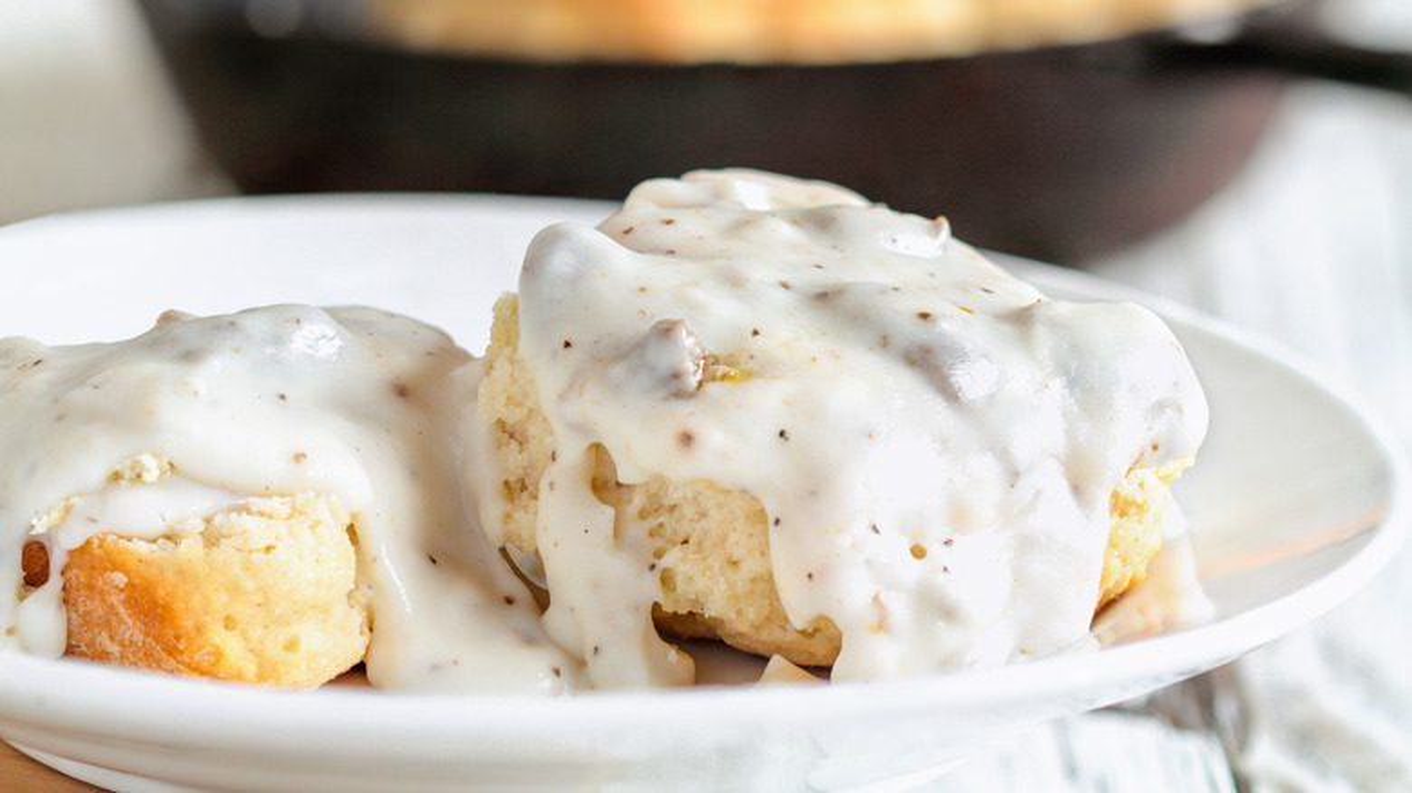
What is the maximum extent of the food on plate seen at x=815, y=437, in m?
0.070 meters

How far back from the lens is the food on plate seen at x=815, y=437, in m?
0.221 meters

